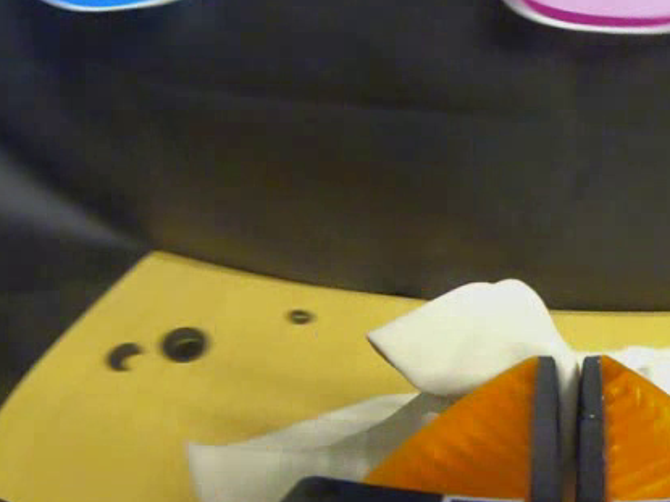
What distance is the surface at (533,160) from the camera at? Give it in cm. 30.7cm
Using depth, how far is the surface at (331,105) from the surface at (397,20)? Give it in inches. 3.2in
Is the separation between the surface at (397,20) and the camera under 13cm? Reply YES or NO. NO
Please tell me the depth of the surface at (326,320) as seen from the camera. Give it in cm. 48.5cm
